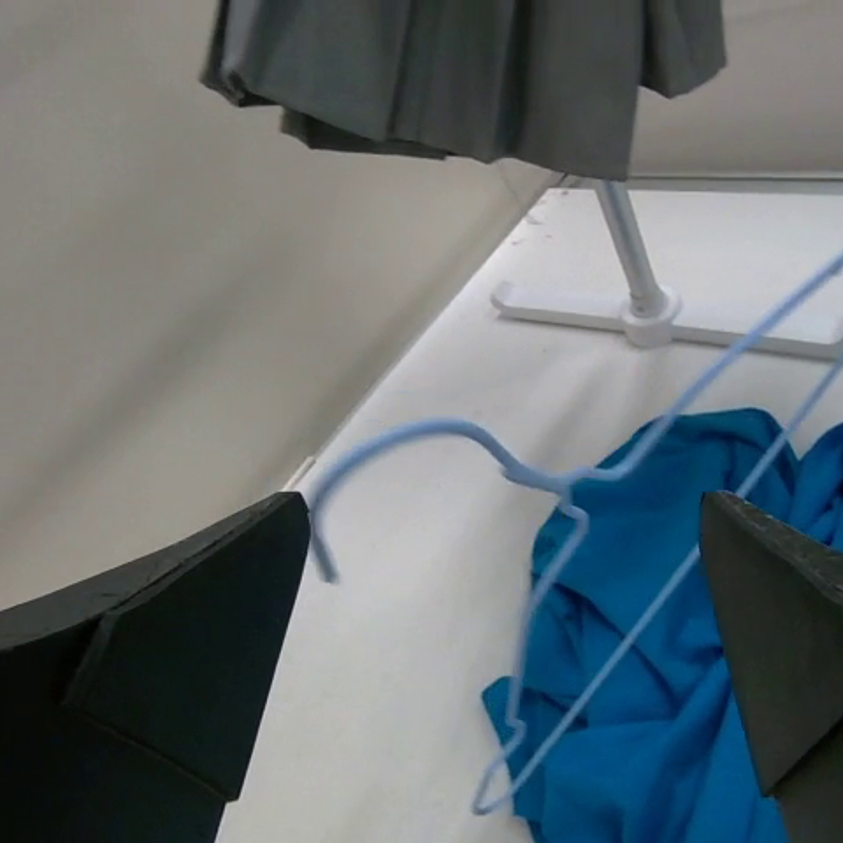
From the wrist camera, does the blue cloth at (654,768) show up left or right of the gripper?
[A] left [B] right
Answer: [B]
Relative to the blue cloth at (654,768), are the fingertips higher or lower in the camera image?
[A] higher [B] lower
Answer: [A]
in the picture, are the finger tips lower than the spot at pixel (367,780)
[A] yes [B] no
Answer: [B]
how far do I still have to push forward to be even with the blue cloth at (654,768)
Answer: 0.7 cm
